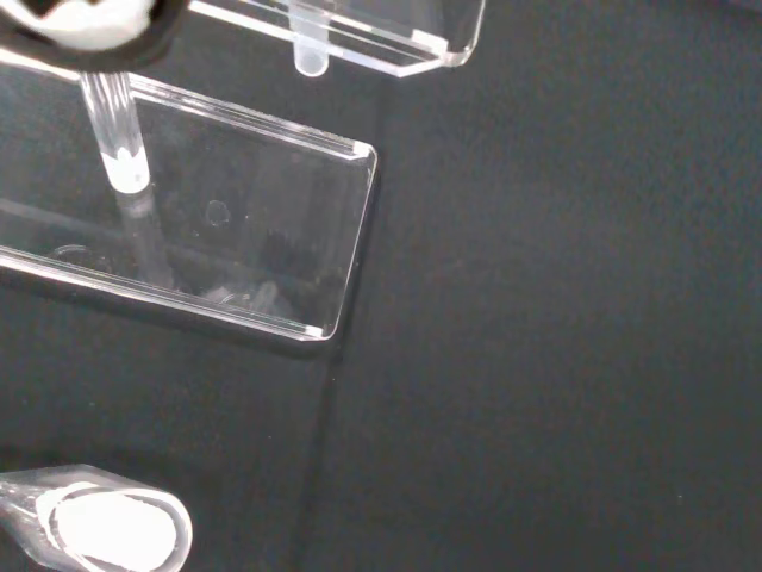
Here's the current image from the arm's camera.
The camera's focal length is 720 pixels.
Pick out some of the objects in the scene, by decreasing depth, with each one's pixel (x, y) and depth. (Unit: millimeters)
- clear plastic tray: [245, 217]; 318 mm
- clear plastic tray: [399, 38]; 140 mm

